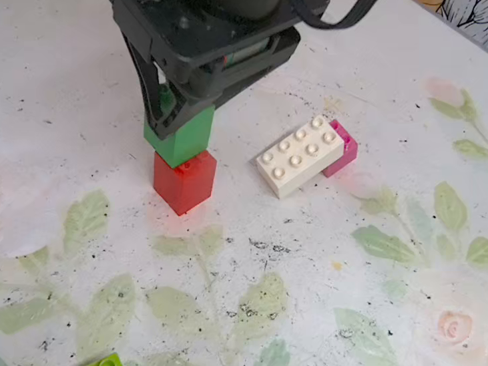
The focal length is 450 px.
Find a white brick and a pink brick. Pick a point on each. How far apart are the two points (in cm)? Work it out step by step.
White brick: pixel (298, 155), depth ≈ 34.9 cm
Pink brick: pixel (343, 145), depth ≈ 35.4 cm
Offset across the image ≈ 3.7 cm
Depth offset = 35.4 − 34.9 = 0.5 cm
Straight-line distance = √(offset across the image² + depth offset²) = √(3.7² + 0.5²) = 3.7 cm
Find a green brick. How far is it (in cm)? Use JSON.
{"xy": [181, 140], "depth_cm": 28.5}
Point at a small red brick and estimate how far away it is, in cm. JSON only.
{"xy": [183, 185], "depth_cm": 30.7}
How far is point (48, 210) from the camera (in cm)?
31.1
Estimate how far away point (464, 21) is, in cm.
63.3
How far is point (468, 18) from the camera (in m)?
0.63
